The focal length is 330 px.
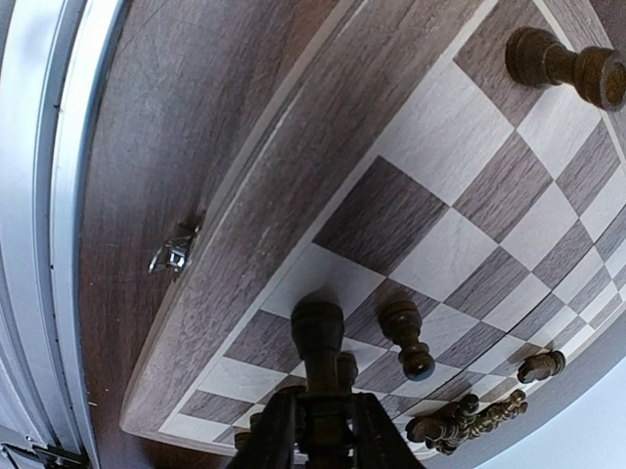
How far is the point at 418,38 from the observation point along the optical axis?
0.07 meters

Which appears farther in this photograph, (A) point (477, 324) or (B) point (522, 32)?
(A) point (477, 324)

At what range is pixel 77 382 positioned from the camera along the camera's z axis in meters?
0.16

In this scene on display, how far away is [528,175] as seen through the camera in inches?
3.57

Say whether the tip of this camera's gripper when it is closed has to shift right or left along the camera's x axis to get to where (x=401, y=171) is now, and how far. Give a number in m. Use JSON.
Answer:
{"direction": "right", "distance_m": 0.020}

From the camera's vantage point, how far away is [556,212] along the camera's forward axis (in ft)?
0.33

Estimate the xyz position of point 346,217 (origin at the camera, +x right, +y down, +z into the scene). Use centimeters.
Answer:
(0.8, -0.4, 9.0)

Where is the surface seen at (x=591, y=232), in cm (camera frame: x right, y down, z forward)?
(12.1, 0.0, 11.3)

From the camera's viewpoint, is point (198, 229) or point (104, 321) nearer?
point (198, 229)

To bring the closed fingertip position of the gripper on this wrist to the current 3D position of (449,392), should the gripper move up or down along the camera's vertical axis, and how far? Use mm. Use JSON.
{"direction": "down", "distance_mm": 39}

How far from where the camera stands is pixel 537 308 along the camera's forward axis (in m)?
0.14

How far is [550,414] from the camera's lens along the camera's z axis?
421 mm

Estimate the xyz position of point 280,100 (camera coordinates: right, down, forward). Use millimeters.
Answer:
(-9, -32, 77)

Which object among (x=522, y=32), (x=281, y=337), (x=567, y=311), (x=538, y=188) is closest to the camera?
(x=522, y=32)

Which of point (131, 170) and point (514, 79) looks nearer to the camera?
point (514, 79)

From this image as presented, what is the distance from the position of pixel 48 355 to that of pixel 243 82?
18.7 centimetres

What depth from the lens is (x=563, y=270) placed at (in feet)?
0.40

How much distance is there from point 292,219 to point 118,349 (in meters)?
0.13

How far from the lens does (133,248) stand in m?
0.11

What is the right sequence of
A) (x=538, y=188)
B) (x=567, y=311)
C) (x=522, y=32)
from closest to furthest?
1. (x=522, y=32)
2. (x=538, y=188)
3. (x=567, y=311)

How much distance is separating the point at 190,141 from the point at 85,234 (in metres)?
0.06

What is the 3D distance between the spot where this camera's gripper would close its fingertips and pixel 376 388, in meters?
0.07

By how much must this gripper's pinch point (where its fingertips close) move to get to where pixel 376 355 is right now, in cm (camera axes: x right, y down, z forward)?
(2.2, -0.3, 3.8)

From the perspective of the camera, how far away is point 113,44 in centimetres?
7.3

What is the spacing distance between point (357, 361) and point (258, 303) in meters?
0.05

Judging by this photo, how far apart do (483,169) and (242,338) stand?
3.82 inches

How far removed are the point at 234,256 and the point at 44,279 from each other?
102 mm
